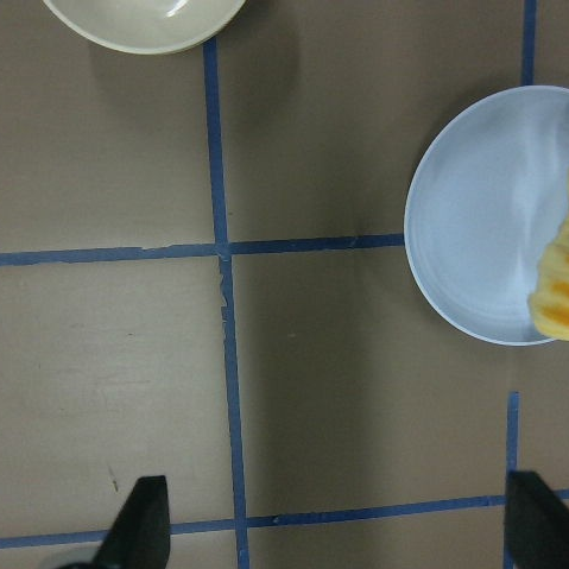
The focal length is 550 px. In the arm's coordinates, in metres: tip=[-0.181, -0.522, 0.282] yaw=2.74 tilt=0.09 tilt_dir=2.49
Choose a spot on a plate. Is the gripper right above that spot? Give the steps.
Plate: pixel (486, 202)
Where the gripper would land: (279, 311)
Gap right in the picture ≈ 0.169 m
Gap up in the picture ≈ 0.084 m
Picture right, in the arm's axes = (cos(yaw), sin(yaw)) = (cos(2.74), sin(2.74)) = (-0.920, 0.391)
Picture up, in the arm's axes = (-sin(yaw), cos(yaw)) = (-0.391, -0.920)
Move = gap right × picture right + gap up × picture up = 0.169 × (-0.920, 0.391) + 0.084 × (-0.391, -0.920) = (-0.188, -0.011) m
Goal = tip + move = (-0.181, -0.522) + (-0.188, -0.011) = (-0.369, -0.533) m
Distance to move = √((-0.188)² + (-0.011)²) = 0.188 m
Lined up (within 0.02 m)? 0.188 ≥ 0.02, so no
